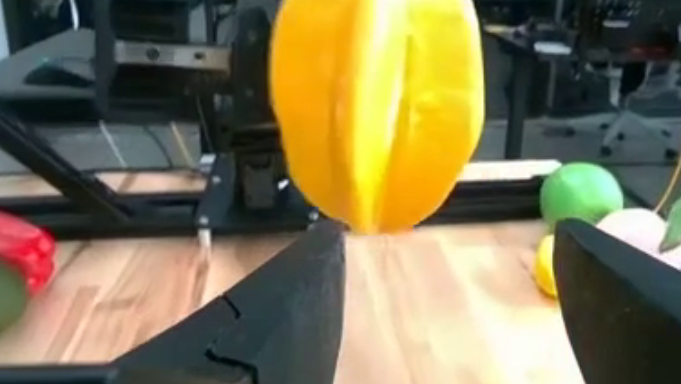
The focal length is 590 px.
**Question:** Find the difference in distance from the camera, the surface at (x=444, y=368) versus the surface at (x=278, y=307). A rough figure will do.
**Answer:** 14 in

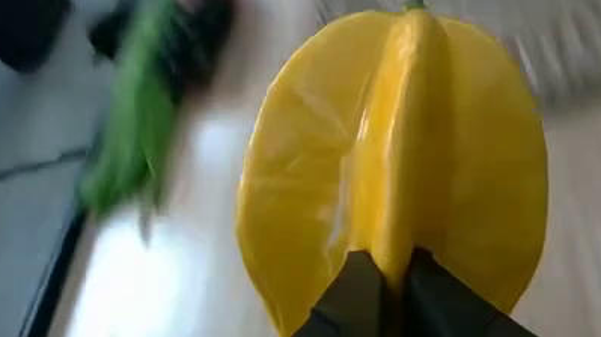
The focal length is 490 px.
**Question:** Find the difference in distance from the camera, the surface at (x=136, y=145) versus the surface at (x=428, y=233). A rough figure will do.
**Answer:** 16 in

